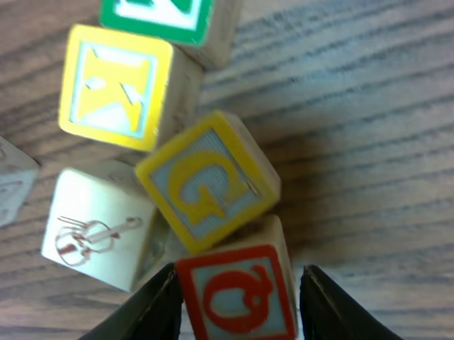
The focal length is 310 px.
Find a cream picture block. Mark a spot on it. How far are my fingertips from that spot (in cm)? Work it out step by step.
Where the fingertips would meet: at (238, 281), depth ≈ 9.5 cm
Cream picture block: at (106, 235), depth ≈ 9.0 cm
Ahead = object depth - fingertip depth = 9.0 - 9.5 = -0.5 cm
Right of the fingertips ≈ -3.9 cm
Down from the fingertips ≈ -1.5 cm
Straight-line distance = √(ahead² + right² + down²) = √((-0.5)² + (-3.9)² + (-1.5)²) = 4.2 cm
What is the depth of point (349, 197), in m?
0.109
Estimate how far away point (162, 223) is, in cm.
9.9
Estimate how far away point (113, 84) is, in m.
0.085
